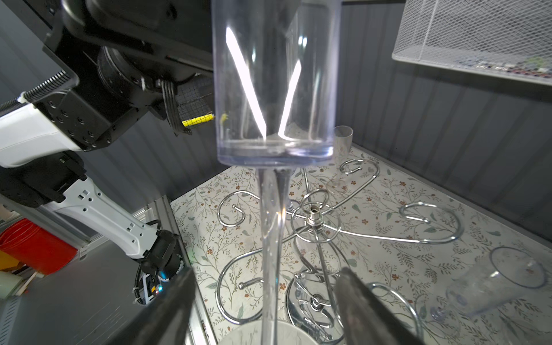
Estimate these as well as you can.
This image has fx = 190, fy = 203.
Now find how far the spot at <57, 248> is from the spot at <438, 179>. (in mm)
1217 mm
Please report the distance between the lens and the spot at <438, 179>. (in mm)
611 mm
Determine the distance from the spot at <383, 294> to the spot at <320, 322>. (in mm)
156 mm
